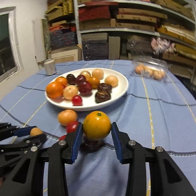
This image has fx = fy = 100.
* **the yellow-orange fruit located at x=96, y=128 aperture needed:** 3.7 centimeters
